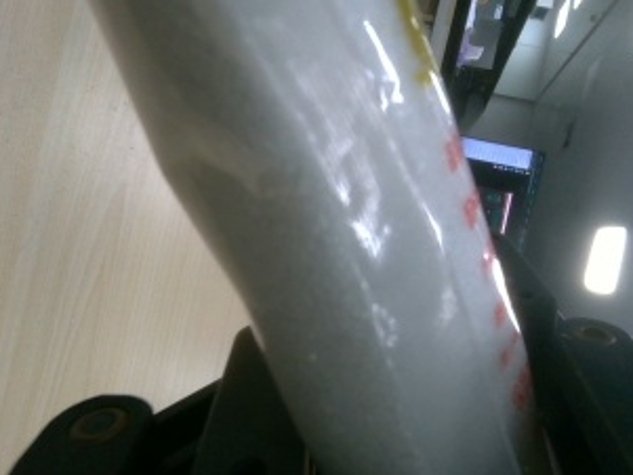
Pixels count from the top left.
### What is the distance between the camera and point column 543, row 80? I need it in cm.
About 376.6 centimetres

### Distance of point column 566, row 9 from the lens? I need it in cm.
About 356.7 centimetres

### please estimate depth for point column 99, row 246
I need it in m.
About 0.296 metres

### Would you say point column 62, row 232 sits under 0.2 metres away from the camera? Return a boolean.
False

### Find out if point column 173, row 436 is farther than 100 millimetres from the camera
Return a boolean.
False

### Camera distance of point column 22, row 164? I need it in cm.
About 23.1 centimetres

